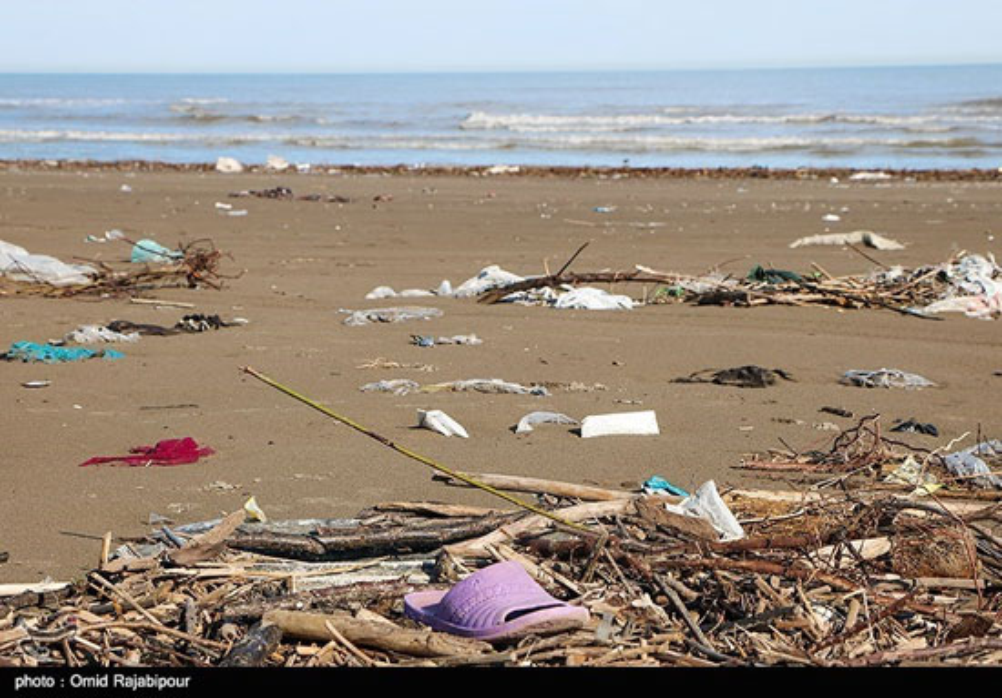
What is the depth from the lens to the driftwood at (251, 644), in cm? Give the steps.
Edge pixels: (231, 667), (274, 624)
Real span parallel to the image plane ≈ 17.0 cm
Span in the image = √((274 - 231)² + (667 - 624)²) = 61 px
Focal length ≈ 1240 px
Distance from the camera = focal length · real span / span in the image = 1240 · 17.0 / 61 = 345.6 cm
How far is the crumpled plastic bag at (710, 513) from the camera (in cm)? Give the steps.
Edge pixels: (704, 482), (738, 539)
Real span parallel to the image plane ≈ 23.6 cm
Span in the image = √((738 - 704)² + (539 - 482)²) = 66 px
Distance from the camera = focal length · real span / span in the image = 1240 · 23.6 / 66 = 443.4 cm
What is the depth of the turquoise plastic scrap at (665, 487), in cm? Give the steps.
Edge pixels: (641, 488), (688, 492)
Real span parallel to the image plane ≈ 19.9 cm
Span in the image = √((688 - 641)² + (492 - 488)²) = 47 px
Distance from the camera = focal length · real span / span in the image = 1240 · 19.9 / 47 = 525.0 cm
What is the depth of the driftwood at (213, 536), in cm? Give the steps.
Edge pixels: (169, 563), (246, 513)
Real span parallel to the image plane ≈ 30.6 cm
Span in the image = √((246 - 169)² + (563 - 513)²) = 92 px
Distance from the camera = focal length · real span / span in the image = 1240 · 30.6 / 92 = 412.4 cm
